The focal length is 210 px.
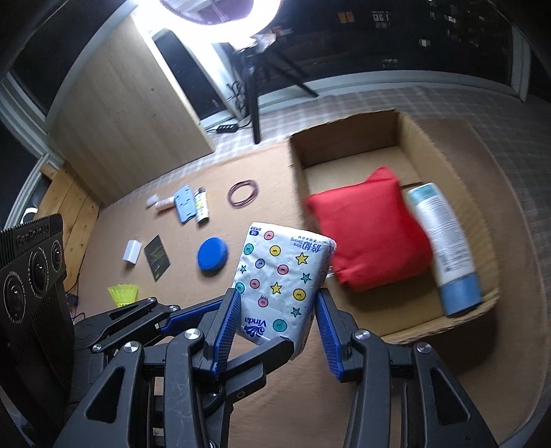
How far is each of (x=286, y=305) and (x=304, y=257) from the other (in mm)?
28

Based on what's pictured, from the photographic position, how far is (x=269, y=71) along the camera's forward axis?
0.390 metres

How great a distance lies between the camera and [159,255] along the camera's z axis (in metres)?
0.353

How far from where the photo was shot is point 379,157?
0.854 feet

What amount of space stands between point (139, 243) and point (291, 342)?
0.417m

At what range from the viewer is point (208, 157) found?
1.431ft

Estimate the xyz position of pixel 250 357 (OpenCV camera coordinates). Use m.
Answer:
(-0.012, 0.054, 0.086)

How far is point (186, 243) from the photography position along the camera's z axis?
1.103ft

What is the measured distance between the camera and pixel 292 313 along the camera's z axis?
0.112m

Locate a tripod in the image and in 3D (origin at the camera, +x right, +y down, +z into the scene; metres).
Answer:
(255,93), at (-0.039, -0.272, 0.328)

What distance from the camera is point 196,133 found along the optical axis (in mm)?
399

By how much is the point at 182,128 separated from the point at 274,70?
0.231 metres

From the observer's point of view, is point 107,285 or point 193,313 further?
point 107,285

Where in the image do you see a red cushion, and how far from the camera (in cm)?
[368,234], 17.9 cm

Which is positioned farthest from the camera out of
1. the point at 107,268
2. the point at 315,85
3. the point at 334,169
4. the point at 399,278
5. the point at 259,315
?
the point at 107,268

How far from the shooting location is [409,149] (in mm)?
227

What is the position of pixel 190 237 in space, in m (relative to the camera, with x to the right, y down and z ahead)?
(-0.143, -0.003, 0.337)

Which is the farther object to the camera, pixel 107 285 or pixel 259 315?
pixel 107 285

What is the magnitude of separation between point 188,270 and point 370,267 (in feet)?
0.849
